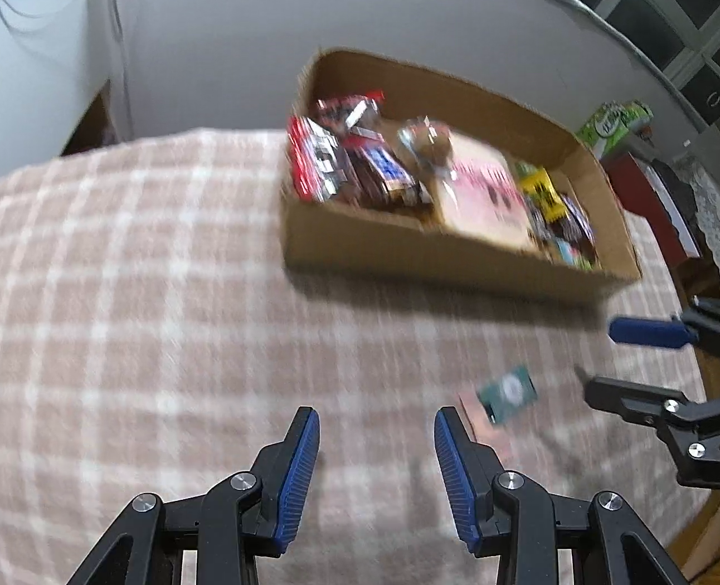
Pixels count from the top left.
Query: Which is further into the scene, the point at <190, 238> or the green box at <614, 122>?
[A] the point at <190, 238>
[B] the green box at <614, 122>
Result: B
Query: Which is further into the scene, the point at <664, 372> or the pink packet at <487, 194>?
[A] the pink packet at <487, 194>
[B] the point at <664, 372>
Result: B
Query: Which is further into the scene, the point at <315, 542> or the cardboard box at <439, 261>?
[A] the point at <315, 542>
[B] the cardboard box at <439, 261>
Result: B
Query: Which is further into the scene, the point at <375, 581> or the point at <440, 373>?
[A] the point at <440, 373>
[B] the point at <375, 581>
Result: A
Query: Which is further into the scene, the small green candy packet at <506, 392> or the point at <658, 219>?
[A] the point at <658, 219>
[B] the small green candy packet at <506, 392>
Result: A
Query: Which is further into the scene, the pink checked cloth at <132, 303> or the point at <440, 52>?
[A] the pink checked cloth at <132, 303>
[B] the point at <440, 52>
Result: B
Query: If you stretched a string from the pink packet at <487, 194> straight to the small green candy packet at <506, 392>, how long would it be?
[A] 13.0 centimetres
[B] 22.9 centimetres
Result: A
